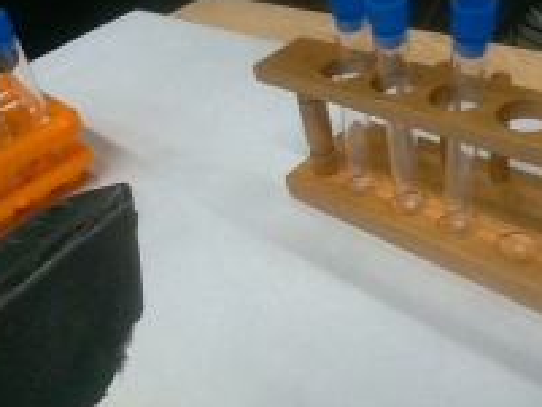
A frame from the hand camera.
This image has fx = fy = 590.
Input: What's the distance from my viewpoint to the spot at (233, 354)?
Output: 26.6 cm
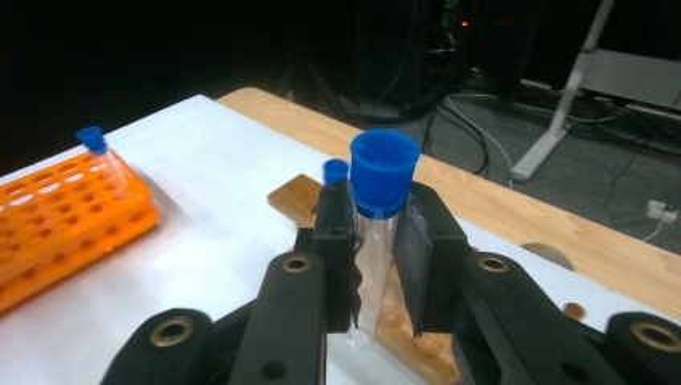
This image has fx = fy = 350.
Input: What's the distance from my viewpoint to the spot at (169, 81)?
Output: 112.2 cm
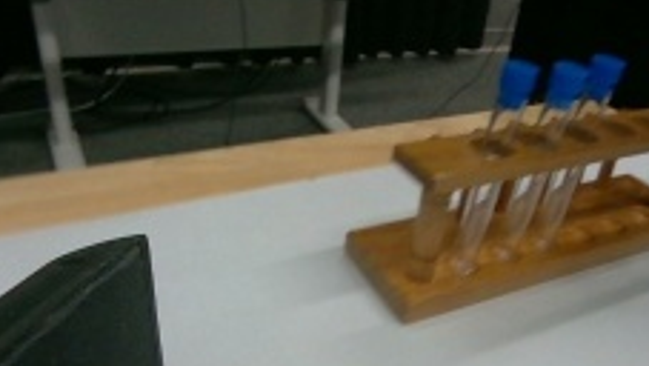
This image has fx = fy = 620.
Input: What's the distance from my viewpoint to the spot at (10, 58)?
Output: 204.9 cm
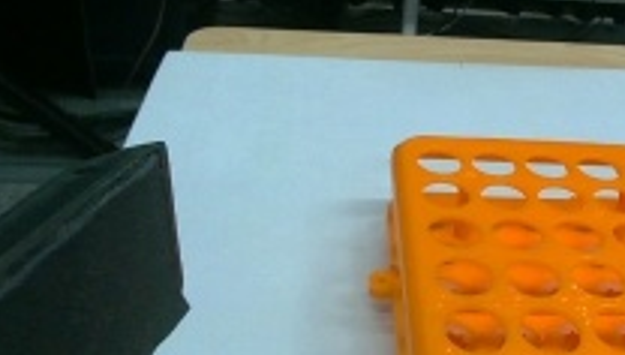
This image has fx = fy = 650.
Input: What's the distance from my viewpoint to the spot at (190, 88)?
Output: 41.4 cm
